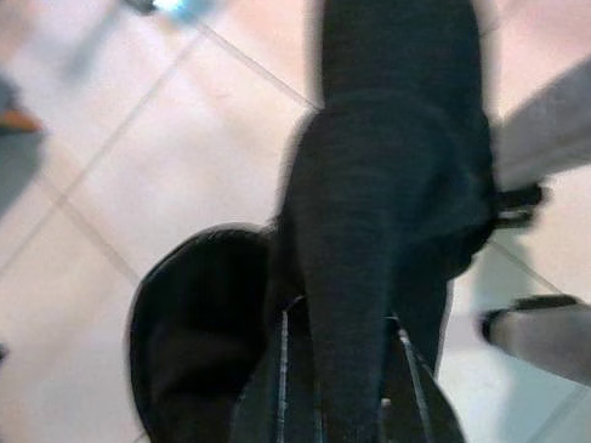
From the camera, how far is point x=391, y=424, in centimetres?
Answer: Around 6.8 cm.
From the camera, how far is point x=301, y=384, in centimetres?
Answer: Around 7.3 cm.
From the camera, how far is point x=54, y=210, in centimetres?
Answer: Around 104.7 cm.
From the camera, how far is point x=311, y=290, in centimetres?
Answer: Around 8.2 cm.
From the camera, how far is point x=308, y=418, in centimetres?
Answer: Around 6.8 cm.
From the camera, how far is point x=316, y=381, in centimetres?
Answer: Around 7.4 cm.
